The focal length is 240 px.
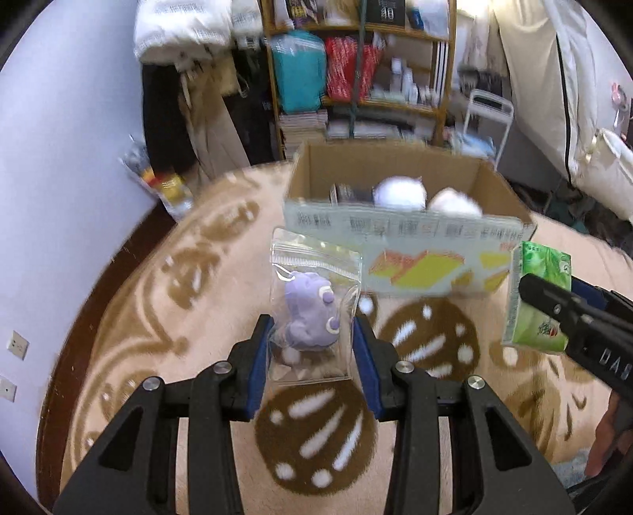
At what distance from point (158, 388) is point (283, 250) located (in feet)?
0.331

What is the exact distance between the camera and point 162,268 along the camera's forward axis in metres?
0.305

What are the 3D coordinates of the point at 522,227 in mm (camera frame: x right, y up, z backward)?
(191, 28, -161)

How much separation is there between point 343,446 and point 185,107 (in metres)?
0.999

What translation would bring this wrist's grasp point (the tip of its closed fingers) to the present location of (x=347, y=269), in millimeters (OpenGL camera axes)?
(21, 28, -14)

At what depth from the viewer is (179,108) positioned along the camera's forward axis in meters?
0.661

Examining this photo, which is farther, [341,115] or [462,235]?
[341,115]

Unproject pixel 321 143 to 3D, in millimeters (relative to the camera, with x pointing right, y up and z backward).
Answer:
(10, 138, -271)

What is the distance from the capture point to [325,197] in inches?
12.78

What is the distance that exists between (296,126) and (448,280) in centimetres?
87.3

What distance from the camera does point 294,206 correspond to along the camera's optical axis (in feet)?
0.572

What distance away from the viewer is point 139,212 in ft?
3.011

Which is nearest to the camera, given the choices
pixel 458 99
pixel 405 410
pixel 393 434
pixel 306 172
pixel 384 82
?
pixel 405 410

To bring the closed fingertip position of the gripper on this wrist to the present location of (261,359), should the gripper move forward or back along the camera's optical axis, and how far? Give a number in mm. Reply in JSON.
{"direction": "back", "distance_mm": 43}

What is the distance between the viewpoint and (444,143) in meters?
0.803

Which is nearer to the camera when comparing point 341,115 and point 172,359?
point 172,359

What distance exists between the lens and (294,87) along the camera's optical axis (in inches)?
28.67

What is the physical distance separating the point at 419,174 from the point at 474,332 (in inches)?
8.10

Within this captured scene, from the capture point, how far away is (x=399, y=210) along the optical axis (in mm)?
167

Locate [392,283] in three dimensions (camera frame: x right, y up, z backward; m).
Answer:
(0.079, -0.025, -0.232)

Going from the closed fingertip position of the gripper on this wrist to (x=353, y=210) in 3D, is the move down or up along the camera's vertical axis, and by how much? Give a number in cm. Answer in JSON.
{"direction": "up", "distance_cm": 6.9}

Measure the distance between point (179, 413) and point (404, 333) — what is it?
0.217 meters

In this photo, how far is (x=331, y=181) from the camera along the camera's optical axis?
0.307m

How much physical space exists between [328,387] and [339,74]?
942 millimetres

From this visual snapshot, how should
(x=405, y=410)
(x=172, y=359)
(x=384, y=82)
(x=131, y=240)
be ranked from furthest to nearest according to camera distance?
(x=131, y=240) → (x=384, y=82) → (x=172, y=359) → (x=405, y=410)

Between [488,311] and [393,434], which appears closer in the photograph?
[393,434]

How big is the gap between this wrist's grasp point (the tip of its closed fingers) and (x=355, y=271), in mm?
40
